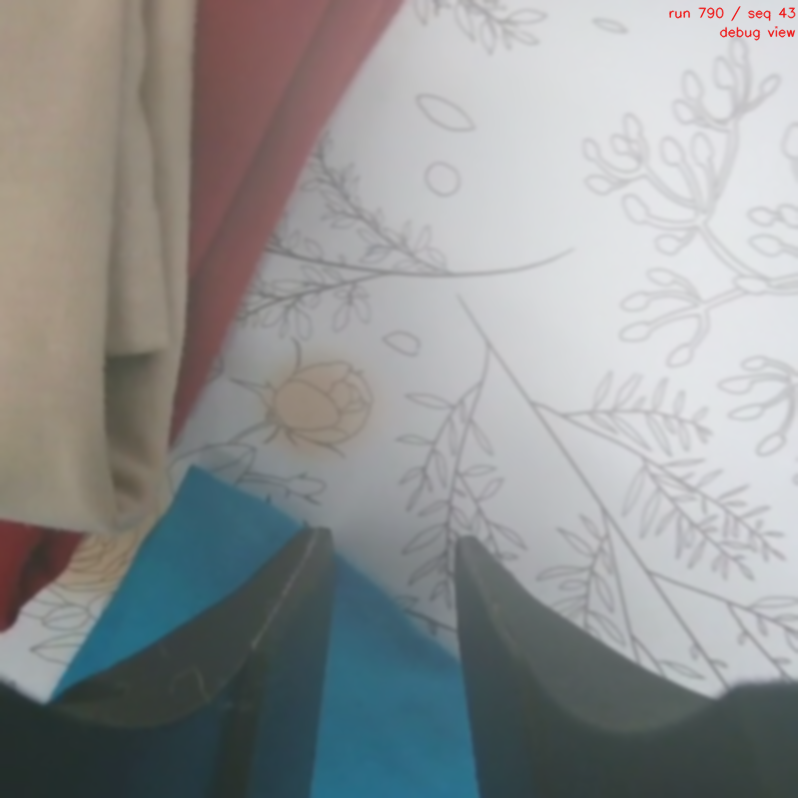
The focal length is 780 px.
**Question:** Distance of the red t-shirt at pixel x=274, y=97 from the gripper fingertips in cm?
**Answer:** 8.2 centimetres

